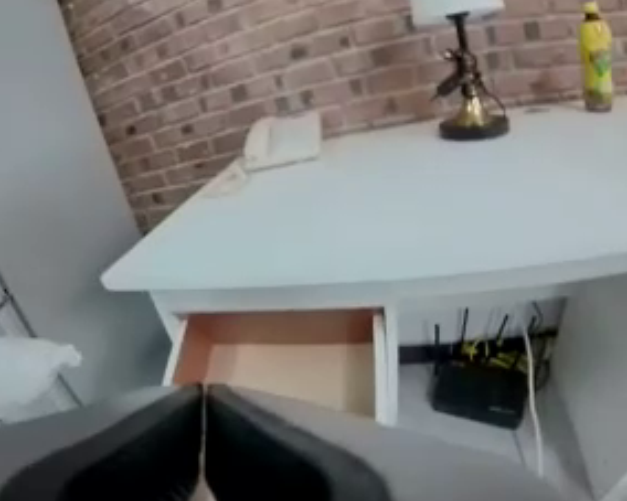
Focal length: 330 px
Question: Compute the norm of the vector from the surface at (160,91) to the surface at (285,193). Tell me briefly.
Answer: As the crow flies, the surface at (160,91) to the surface at (285,193) is 57.5 centimeters.

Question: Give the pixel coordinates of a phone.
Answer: (283,140)

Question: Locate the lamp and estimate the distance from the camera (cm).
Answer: (453,18), 51.0 centimeters

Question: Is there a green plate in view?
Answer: nope

